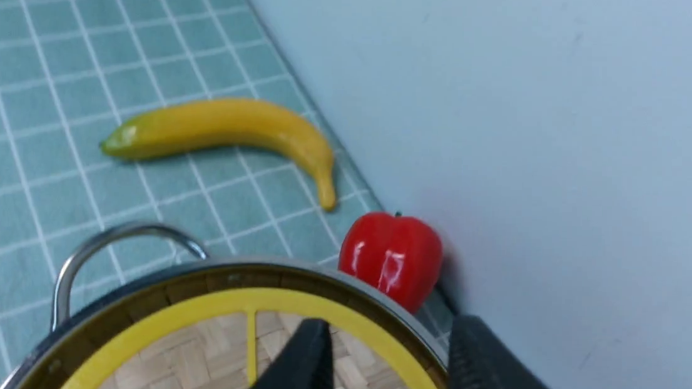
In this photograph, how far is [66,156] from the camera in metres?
0.495

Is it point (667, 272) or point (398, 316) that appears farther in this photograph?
point (398, 316)

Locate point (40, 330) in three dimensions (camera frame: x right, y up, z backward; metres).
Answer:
(-0.212, -0.095, -0.406)

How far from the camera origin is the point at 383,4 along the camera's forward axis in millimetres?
415

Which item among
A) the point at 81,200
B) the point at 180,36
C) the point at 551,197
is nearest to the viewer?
the point at 551,197

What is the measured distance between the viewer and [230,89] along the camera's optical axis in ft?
1.858

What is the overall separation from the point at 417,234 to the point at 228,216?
16.9 centimetres

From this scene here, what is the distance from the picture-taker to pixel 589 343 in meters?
0.328

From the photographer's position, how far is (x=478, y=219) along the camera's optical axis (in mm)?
392

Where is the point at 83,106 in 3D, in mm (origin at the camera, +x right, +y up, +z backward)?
(-236, 79, -529)

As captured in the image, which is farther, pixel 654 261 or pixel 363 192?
pixel 363 192

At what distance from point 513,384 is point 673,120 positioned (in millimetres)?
187

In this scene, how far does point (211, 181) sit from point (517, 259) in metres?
0.270

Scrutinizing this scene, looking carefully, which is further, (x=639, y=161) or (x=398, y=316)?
(x=398, y=316)

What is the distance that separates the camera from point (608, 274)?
29.2 cm

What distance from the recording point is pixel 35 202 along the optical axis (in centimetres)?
46.5

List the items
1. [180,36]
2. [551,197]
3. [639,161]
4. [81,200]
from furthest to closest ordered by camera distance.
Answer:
[180,36]
[81,200]
[551,197]
[639,161]

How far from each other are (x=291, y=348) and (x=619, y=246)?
230 millimetres

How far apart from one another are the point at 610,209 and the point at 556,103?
0.059m

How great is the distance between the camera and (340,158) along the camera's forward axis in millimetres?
530

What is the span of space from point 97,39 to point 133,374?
1.312 ft

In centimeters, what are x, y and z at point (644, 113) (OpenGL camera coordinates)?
(12.7, 3.4, -23.8)

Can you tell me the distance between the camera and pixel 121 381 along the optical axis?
0.964 feet
